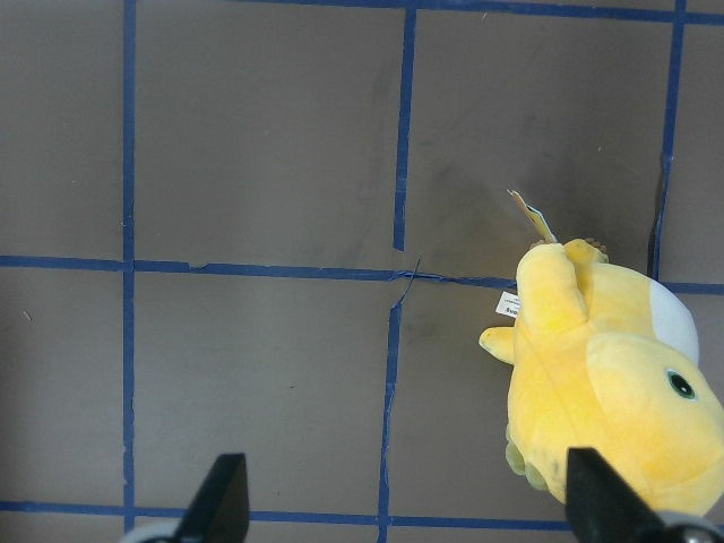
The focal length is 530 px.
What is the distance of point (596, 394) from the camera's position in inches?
11.58

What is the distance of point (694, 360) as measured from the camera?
1.098 ft

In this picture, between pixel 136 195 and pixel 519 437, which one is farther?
pixel 136 195

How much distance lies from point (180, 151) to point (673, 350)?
40.7 centimetres

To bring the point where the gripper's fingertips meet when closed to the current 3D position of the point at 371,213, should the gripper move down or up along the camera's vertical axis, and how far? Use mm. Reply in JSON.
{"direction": "up", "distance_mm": 111}

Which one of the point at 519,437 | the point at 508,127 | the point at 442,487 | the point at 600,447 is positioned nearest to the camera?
the point at 600,447

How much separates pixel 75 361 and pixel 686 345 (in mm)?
494

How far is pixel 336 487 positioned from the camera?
1.620 feet

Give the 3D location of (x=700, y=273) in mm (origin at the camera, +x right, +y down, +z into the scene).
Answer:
(305, 0, 474)

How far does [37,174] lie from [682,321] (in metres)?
0.526

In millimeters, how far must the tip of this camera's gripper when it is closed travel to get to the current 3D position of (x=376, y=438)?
342

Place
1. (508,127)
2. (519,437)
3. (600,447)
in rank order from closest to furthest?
(600,447) < (519,437) < (508,127)

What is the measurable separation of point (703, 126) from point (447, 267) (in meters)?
0.257

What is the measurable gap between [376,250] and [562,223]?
0.168 m

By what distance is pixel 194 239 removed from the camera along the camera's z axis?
18.52 inches

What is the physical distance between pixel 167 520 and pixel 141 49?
1.415ft

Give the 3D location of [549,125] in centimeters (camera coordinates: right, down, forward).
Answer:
(16.3, -13.0, 46.1)

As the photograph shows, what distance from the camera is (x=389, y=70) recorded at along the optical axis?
0.456 m

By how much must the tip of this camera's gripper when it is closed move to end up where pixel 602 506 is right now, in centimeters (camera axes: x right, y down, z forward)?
(4.4, -0.3, -3.8)

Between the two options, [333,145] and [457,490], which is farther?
[457,490]

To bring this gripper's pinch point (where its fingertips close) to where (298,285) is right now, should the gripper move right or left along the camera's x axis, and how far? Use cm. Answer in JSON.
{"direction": "left", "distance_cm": 7.1}

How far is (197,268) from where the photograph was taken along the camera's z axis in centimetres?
47.4

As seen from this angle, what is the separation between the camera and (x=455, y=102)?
459 millimetres

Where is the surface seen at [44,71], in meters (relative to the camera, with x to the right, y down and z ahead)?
(-0.278, -0.176, 0.455)

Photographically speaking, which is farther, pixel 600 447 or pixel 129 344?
pixel 129 344

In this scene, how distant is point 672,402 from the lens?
0.278m

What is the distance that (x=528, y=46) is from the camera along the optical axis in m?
0.454
